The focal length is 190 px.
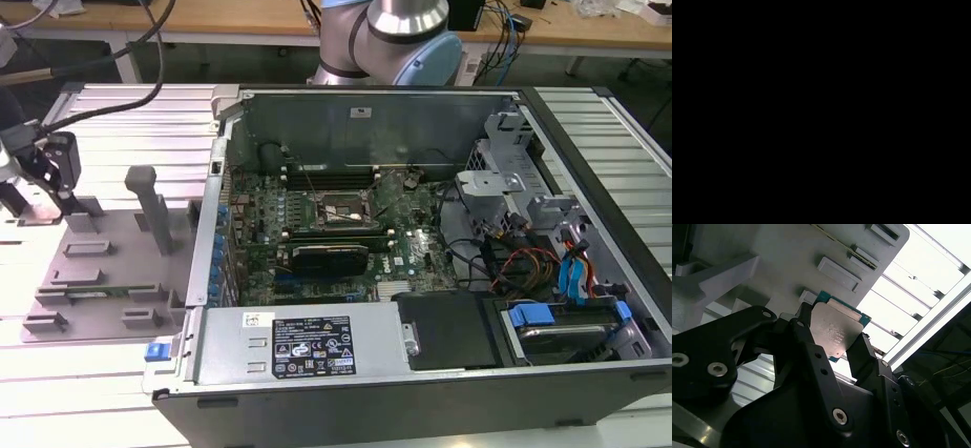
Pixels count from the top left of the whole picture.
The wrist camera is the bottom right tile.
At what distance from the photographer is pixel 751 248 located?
223 mm

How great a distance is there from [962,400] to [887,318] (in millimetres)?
1262

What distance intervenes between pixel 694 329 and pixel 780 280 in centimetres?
18.5

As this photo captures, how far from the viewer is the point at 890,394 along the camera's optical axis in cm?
8.7

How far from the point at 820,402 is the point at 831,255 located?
20.1 centimetres

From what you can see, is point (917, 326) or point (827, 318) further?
point (917, 326)

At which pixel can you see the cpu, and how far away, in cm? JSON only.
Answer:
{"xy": [835, 334], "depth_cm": 14.6}

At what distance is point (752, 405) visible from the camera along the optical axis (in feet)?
0.201

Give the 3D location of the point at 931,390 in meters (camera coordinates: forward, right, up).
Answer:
(1.462, 0.880, -0.446)

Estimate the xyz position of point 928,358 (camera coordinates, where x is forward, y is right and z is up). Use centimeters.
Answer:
(128.1, 75.4, -16.5)

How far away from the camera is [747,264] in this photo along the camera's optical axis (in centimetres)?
20.5

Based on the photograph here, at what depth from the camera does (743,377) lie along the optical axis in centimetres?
34.8

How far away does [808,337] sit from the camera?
0.323 feet

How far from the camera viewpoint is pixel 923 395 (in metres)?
0.102

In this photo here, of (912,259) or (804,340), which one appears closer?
(804,340)

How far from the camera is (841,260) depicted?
0.742 ft

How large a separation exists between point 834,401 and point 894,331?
247mm

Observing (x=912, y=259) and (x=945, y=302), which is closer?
(x=912, y=259)
